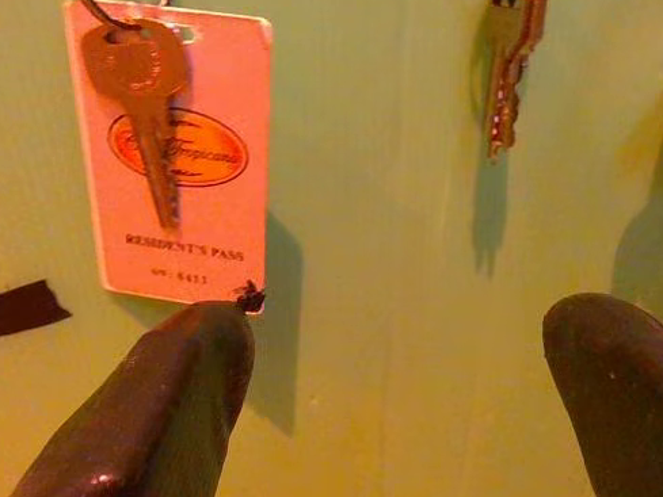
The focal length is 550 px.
What's the distance to the white tag at (217, 213) from the camera position?
A) 12.3 inches
B) 6.1 inches
=> B
What's the distance to point (346, 285) from the camera position?
A) 7.8 inches
B) 2.9 inches
C) 4.8 inches
=> A
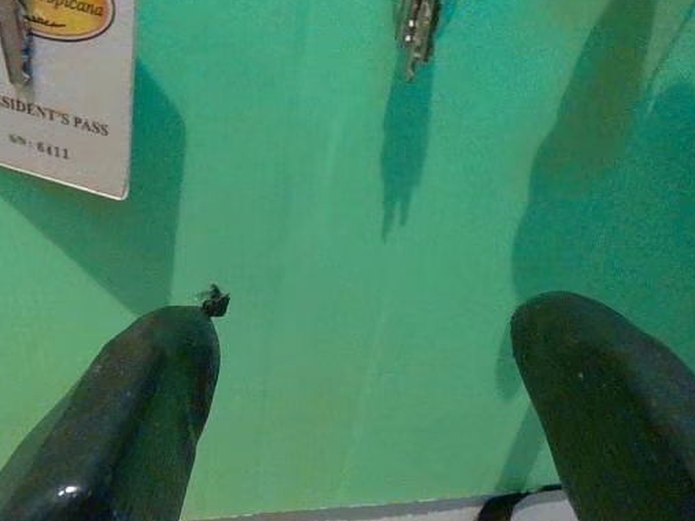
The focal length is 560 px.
What's the distance to point (540, 150) from the camera position?
A) 11.3 inches
B) 7.8 inches
=> B
What's the distance to the pass tag at (37, 63) from the camera position?
A) 5.2 inches
B) 11.0 inches
=> A
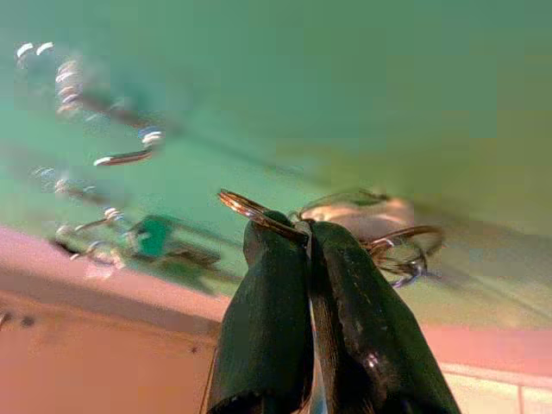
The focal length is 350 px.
What's the distance to the keys at (260, 211) from the camera position?
A) 6.8 inches
B) 2.3 inches
C) 4.0 inches
=> C
What's the distance to point (228, 103) from the camera position?
A) 0.7 inches
B) 1.5 inches
C) 3.2 inches
D) 0.3 inches
=> C
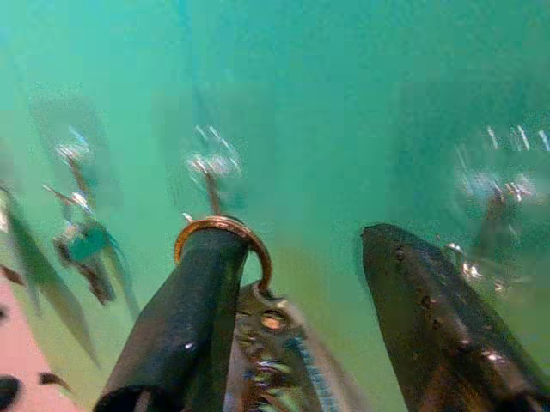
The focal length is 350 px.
What's the distance to the hook at (210, 171) from the camera position?
A) 5.3 inches
B) 8.1 inches
=> A
What's the distance to point (269, 195) from the camera position?
A) 21.7 inches
B) 4.9 inches
C) 10.3 inches
=> B
